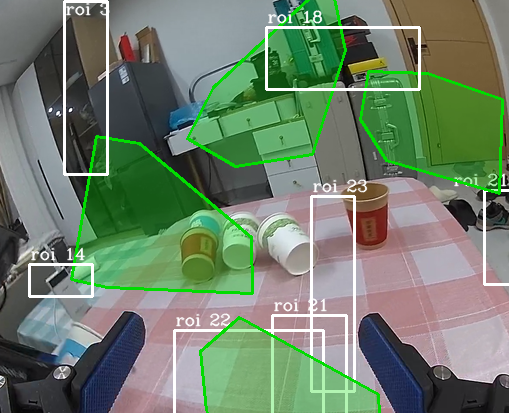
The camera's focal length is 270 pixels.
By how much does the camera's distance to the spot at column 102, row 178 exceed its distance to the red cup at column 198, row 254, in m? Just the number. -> 1.88
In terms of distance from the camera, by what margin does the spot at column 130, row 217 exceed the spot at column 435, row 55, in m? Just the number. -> 0.84
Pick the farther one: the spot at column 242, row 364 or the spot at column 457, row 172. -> spot at column 457, row 172
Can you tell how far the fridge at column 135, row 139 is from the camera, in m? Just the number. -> 1.91
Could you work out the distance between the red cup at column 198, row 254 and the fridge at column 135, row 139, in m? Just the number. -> 1.82
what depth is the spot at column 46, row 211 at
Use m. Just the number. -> 2.55
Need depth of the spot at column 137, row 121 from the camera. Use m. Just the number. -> 1.84
